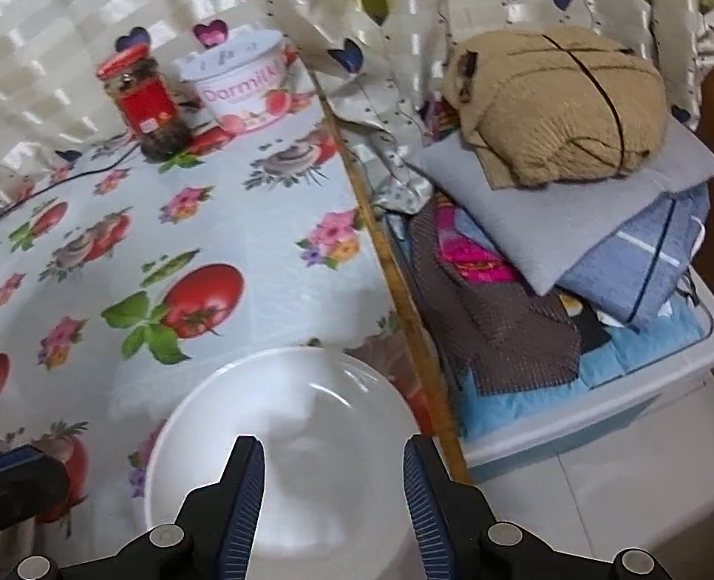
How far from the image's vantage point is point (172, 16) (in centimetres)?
45.8

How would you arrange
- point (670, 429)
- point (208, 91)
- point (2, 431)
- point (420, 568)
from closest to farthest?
point (420, 568) → point (2, 431) → point (208, 91) → point (670, 429)

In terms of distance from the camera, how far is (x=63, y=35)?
43.5cm

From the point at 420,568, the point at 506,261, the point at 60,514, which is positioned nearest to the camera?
the point at 420,568

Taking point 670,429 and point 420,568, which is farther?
point 670,429

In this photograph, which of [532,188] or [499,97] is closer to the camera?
[499,97]

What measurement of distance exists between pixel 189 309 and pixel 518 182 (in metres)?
0.391

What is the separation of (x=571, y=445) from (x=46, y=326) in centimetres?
85.8

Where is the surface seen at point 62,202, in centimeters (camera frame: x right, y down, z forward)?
(-38.1, -12.3, 49.8)

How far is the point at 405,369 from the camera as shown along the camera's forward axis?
0.226 metres

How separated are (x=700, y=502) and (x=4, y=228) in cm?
132.9

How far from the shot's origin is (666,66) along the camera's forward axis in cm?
52.0

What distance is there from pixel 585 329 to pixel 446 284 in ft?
0.642

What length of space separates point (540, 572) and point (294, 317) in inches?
8.82

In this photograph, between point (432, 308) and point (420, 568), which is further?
point (432, 308)

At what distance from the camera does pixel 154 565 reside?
0.061 meters

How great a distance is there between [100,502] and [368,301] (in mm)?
202

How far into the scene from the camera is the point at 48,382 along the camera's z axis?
293 millimetres

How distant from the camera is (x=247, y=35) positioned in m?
0.452

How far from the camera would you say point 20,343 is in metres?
0.333

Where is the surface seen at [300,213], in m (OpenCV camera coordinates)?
(-0.042, -0.059, 0.340)

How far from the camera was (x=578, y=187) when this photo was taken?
482 mm

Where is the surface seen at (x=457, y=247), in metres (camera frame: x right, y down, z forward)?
(0.130, -0.057, 0.583)
